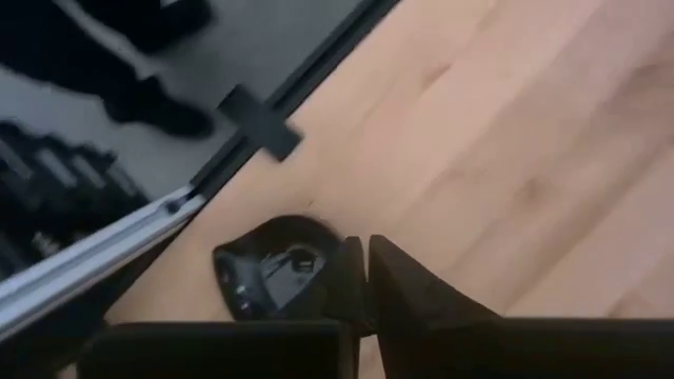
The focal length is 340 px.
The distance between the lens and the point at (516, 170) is 0.227m.
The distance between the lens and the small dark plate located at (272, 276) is 0.212m.
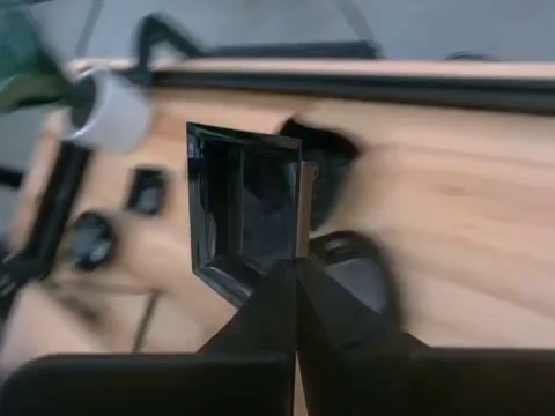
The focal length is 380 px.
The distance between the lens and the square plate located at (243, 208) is 0.135m.
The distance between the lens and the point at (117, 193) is 0.507m.
